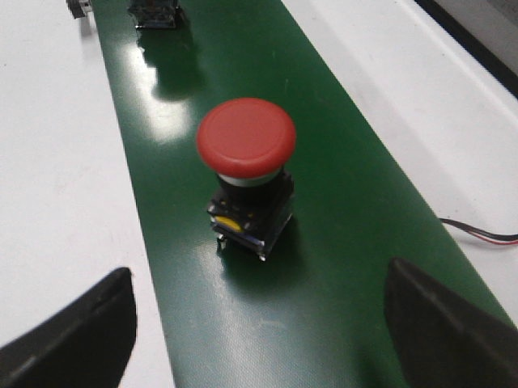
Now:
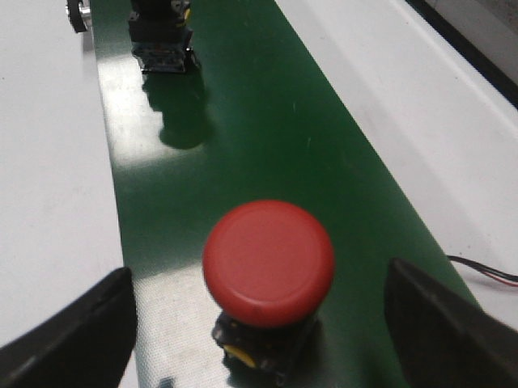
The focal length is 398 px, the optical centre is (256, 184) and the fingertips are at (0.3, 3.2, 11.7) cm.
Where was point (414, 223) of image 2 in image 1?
[407, 190]
